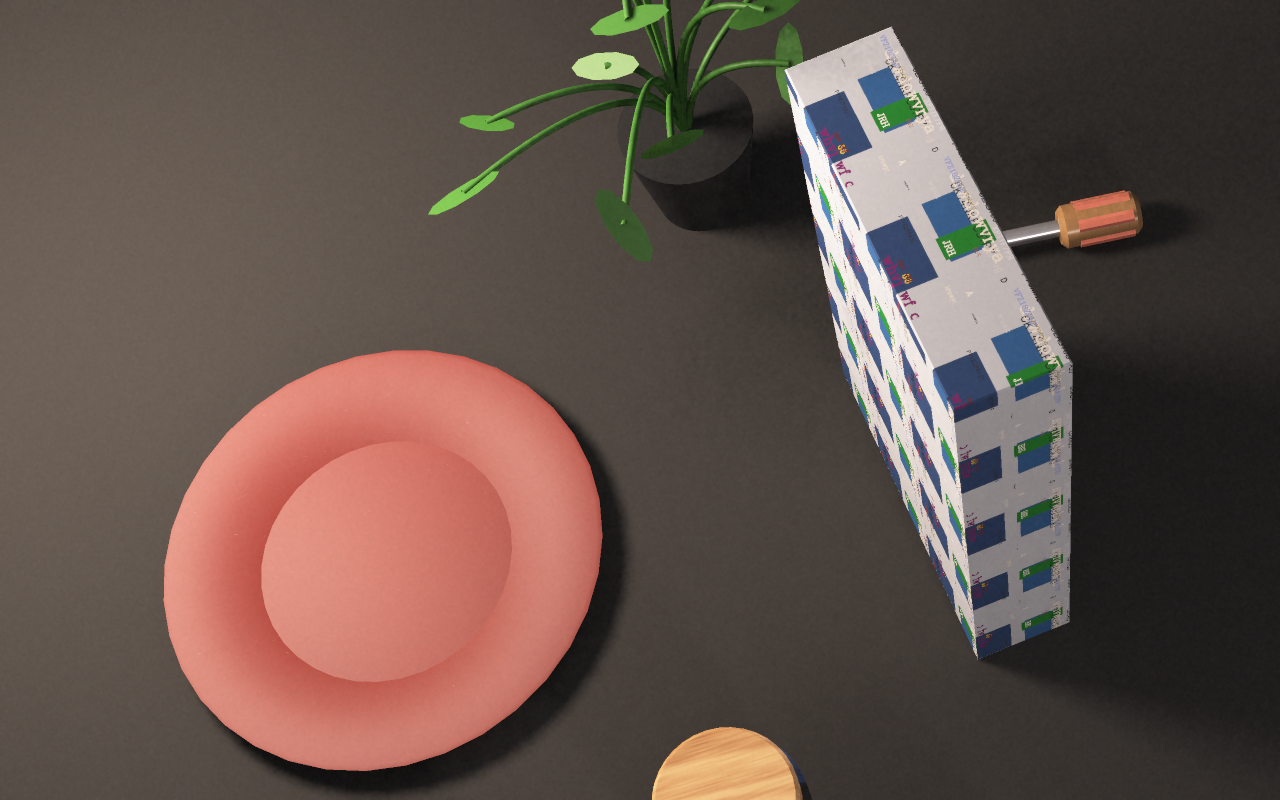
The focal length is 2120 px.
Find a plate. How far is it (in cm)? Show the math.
Pixel: (382, 560)
Edge pixels: (221, 721), (543, 399)
Apparent span = √((543 - 221)² + (721 - 399)²) = 455 px
True span ≈ 25.7 cm
Depth = focal length · true span / apparent span = 2120 · 25.7 / 455 = 119.7 cm
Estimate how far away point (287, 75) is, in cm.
139.2
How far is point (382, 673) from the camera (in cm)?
118.5
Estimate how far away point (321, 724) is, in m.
1.169
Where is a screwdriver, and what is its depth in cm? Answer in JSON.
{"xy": [1086, 222], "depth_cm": 121.0}
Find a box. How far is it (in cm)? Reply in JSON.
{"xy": [940, 340], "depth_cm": 88.2}
